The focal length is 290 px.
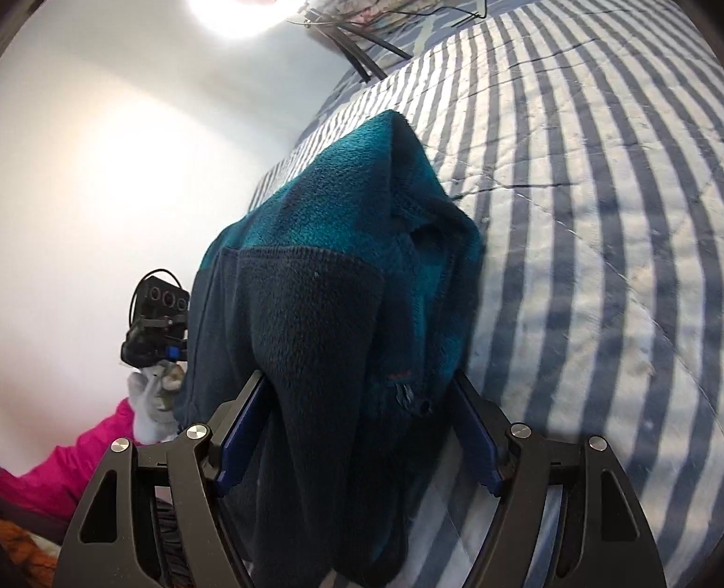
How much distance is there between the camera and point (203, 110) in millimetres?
557

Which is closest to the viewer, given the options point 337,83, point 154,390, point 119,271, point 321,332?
point 321,332

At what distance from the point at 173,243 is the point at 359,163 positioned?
0.677 meters

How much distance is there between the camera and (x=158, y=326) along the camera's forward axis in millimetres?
281

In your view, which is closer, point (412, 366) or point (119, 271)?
point (412, 366)

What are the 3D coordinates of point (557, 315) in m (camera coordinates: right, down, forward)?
(0.080, 0.009, 0.096)

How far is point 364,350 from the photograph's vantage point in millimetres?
101

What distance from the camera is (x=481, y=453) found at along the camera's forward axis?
7.5 cm

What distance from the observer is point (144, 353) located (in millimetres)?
286

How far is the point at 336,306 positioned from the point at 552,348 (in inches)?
3.39

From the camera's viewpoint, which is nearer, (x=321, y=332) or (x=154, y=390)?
(x=321, y=332)

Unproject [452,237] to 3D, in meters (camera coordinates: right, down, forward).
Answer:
(0.045, -0.029, 0.136)

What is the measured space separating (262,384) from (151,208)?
2.312ft

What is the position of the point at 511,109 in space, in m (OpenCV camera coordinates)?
(0.109, -0.132, 0.153)

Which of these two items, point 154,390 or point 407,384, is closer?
point 407,384

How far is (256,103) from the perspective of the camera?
2.119ft

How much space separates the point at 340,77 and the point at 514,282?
1067mm

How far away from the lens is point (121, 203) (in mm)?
495

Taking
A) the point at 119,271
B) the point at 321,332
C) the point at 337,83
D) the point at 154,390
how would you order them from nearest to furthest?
the point at 321,332 → the point at 154,390 → the point at 119,271 → the point at 337,83

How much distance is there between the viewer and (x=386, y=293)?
11.0cm

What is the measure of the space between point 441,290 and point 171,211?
70.3 cm

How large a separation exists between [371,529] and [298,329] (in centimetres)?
10.2

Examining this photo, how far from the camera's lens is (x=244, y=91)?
2.026 ft
